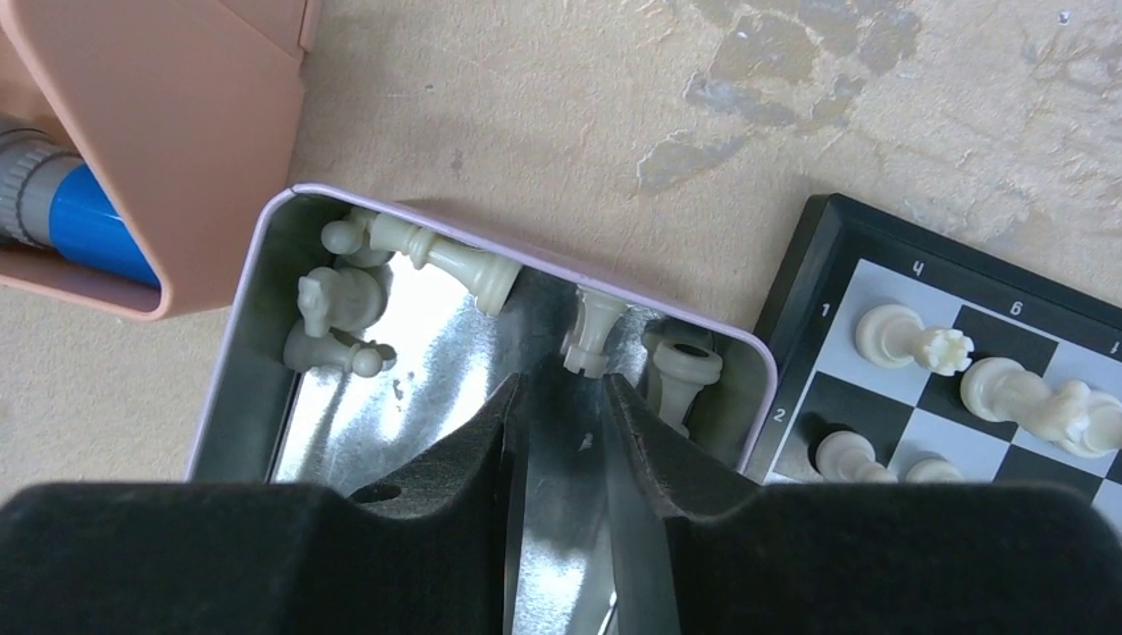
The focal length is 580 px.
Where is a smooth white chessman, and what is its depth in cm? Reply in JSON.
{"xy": [897, 343], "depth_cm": 15.0}
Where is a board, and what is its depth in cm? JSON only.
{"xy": [867, 261], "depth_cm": 15.6}
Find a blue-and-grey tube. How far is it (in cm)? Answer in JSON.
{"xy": [60, 217], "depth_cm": 13.3}
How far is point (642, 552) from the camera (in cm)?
7.8
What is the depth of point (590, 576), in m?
0.180
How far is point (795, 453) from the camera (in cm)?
16.3
